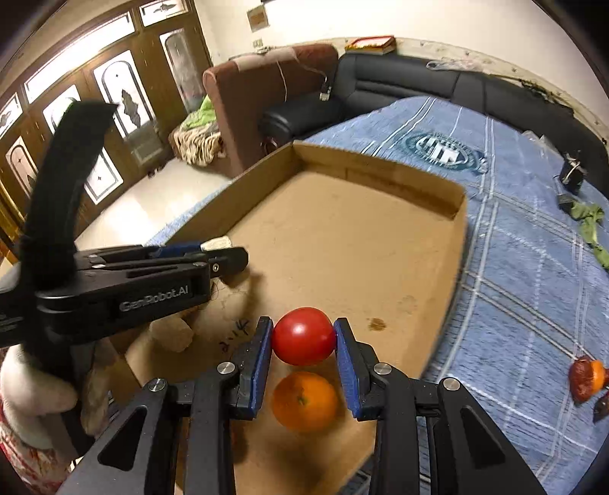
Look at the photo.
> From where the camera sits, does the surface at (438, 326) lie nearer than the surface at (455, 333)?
yes
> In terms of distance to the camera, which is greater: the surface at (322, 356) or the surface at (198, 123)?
the surface at (198, 123)
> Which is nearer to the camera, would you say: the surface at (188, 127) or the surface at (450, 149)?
the surface at (450, 149)
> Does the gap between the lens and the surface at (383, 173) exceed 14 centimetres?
yes
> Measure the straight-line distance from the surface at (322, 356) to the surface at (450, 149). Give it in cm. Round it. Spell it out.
thirty-five centimetres
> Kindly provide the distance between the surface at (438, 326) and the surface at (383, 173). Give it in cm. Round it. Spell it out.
sixteen centimetres
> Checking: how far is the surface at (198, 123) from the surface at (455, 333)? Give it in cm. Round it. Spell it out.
two hundred thirty-nine centimetres
